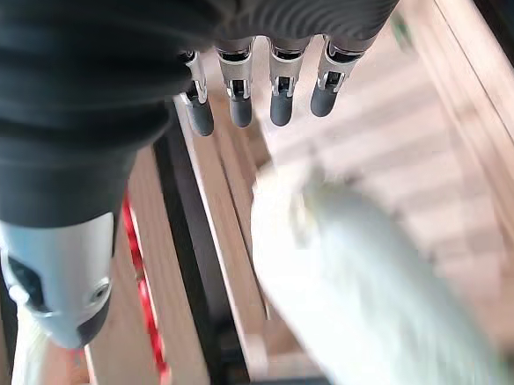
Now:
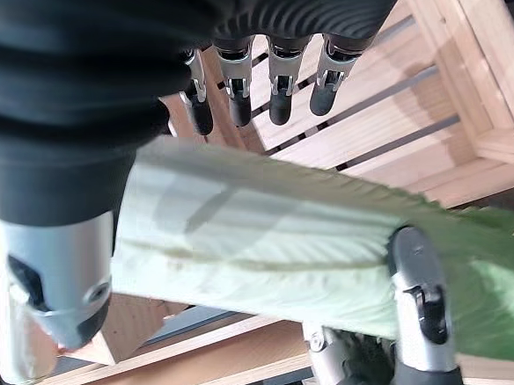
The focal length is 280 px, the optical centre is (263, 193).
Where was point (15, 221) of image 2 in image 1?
on the gripper
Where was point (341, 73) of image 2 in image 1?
on the gripper
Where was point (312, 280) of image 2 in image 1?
out of view
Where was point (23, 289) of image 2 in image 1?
on the gripper
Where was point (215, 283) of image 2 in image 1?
out of view
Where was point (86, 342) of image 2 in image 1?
on the gripper
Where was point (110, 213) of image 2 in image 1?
on the gripper
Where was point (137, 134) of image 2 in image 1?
on the gripper
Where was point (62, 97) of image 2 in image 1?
on the gripper
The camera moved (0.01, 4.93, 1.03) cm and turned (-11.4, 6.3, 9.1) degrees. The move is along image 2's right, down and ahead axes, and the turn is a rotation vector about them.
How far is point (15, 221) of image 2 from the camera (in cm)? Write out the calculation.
Same point in image 1: it moves with the camera, so can't triangulate
Depth by eye ~ 5.1 cm
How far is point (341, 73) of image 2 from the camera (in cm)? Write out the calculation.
Same point in image 1: it moves with the camera, so can't triangulate
Depth by eye ~ 15.2 cm
